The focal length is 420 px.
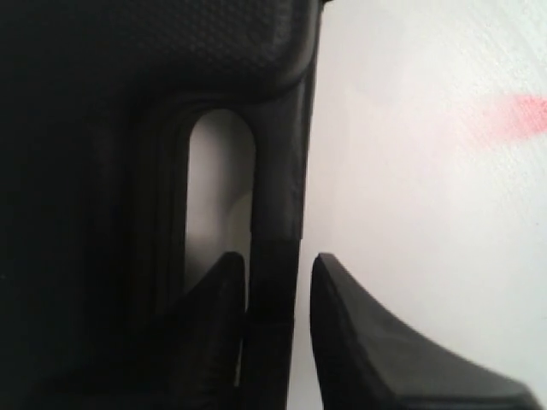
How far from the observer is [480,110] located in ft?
0.446

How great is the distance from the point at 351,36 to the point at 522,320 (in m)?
0.111

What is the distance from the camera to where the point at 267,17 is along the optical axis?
0.285ft

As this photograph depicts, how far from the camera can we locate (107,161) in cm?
9.5

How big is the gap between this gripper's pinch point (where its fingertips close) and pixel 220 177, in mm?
47

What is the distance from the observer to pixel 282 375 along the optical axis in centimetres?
11.6

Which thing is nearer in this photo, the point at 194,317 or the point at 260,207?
the point at 194,317

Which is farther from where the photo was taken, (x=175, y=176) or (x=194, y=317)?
(x=175, y=176)

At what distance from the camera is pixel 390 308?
0.481ft

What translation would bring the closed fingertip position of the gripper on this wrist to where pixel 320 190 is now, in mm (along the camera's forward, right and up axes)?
(22, 14, 33)

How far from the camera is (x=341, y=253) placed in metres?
0.145

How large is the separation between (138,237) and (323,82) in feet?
0.249

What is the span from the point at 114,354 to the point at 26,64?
6.4 centimetres

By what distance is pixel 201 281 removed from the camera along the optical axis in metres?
0.097

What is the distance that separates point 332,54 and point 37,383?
0.124 meters

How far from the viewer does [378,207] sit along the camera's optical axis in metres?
0.142

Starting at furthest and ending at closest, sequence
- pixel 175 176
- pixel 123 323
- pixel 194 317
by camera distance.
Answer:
pixel 175 176 > pixel 123 323 > pixel 194 317

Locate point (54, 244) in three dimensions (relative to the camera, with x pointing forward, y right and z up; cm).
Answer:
(9.7, -5.0, -1.3)

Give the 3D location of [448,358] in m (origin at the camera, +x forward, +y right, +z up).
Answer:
(0.067, 0.028, -0.027)

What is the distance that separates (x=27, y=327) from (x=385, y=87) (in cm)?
12.1

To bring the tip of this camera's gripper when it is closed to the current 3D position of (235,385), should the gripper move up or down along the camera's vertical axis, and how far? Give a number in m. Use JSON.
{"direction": "down", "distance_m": 0.019}

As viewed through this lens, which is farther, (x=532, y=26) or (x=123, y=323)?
(x=532, y=26)

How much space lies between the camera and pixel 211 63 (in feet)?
0.293

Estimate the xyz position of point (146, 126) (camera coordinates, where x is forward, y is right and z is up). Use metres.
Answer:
(0.099, -0.030, 0.014)

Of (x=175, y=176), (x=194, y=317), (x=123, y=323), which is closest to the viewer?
(x=194, y=317)

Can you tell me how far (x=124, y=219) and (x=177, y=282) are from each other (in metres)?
0.044

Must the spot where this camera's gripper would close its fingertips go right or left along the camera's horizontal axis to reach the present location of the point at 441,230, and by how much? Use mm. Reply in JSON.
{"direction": "right", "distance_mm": 55}
